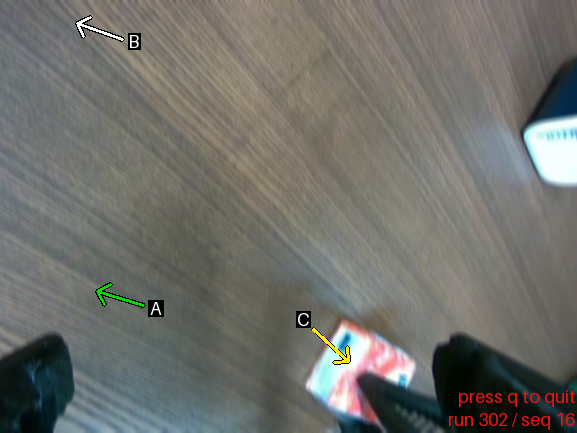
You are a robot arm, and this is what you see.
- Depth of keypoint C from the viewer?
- around 27.6 centimeters
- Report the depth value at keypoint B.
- around 15.9 centimeters
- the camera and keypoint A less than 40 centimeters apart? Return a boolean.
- true
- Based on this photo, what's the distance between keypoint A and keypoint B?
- around 12.1 centimeters
